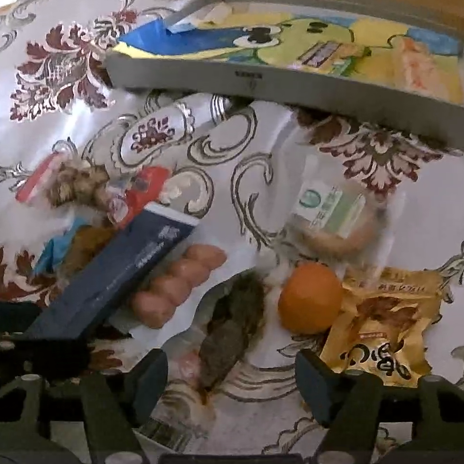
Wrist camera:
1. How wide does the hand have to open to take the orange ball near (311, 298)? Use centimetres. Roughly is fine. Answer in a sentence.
The orange ball near (311, 298) measures 3 centimetres across.
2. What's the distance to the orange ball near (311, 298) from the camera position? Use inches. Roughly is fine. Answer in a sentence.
The camera sees the orange ball near (311, 298) at a depth of 7 inches.
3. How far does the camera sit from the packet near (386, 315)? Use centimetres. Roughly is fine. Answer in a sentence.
Relative to the camera, the packet near (386, 315) sits at a depth of 18 centimetres.
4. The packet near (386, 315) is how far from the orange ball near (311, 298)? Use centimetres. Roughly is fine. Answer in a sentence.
In the real scene, the orange ball near (311, 298) and the packet near (386, 315) are separated by 4 centimetres, point to point.
